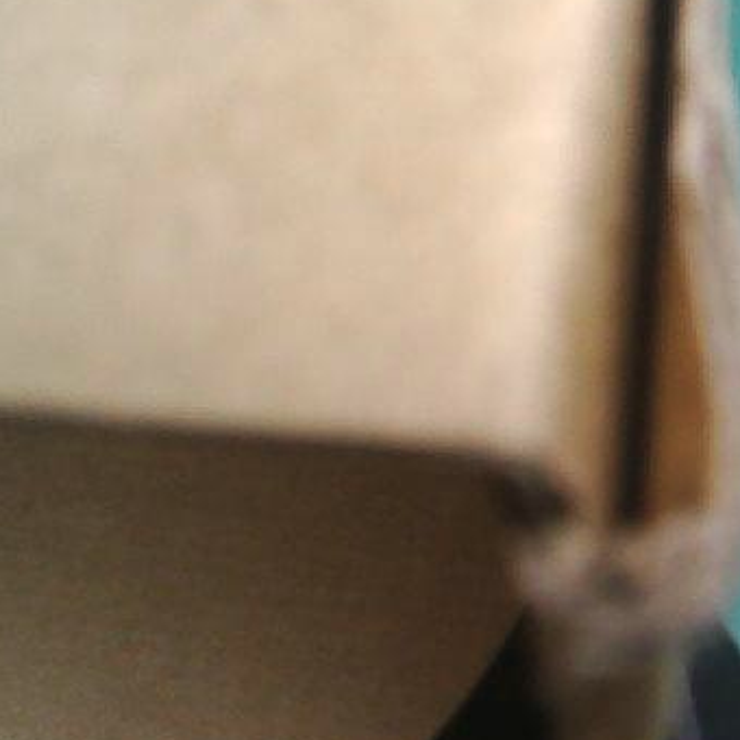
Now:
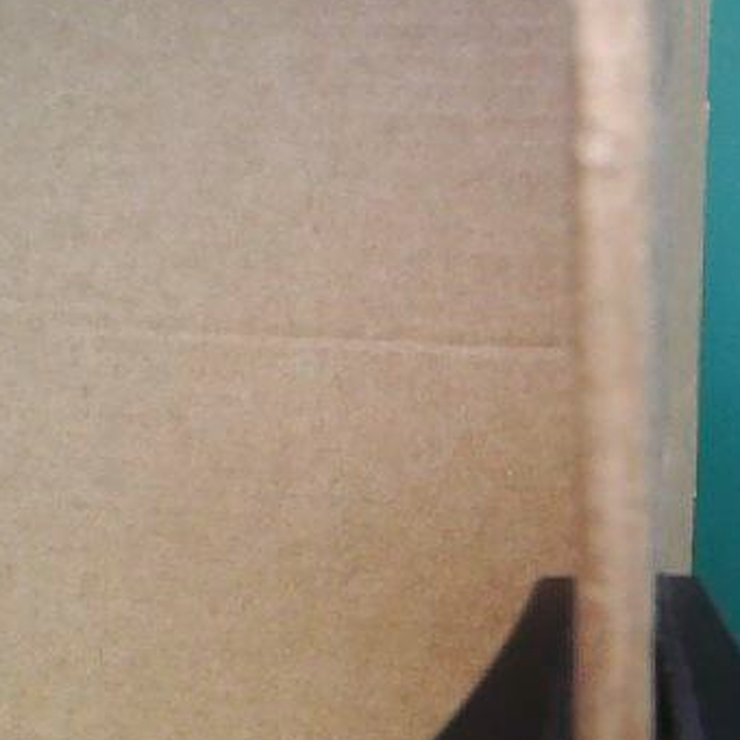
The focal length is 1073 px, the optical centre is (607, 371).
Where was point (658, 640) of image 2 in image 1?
on the gripper
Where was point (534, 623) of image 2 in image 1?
on the gripper
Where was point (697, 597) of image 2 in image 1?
on the gripper
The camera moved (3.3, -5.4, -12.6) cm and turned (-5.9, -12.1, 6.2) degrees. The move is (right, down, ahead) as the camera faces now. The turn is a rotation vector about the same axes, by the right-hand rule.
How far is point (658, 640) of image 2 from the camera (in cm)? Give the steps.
Same point in image 1: it moves with the camera, so can't triangulate
Estimated depth: about 10.1 cm
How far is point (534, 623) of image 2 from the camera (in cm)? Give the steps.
Same point in image 1: it moves with the camera, so can't triangulate
Estimated depth: about 10.4 cm
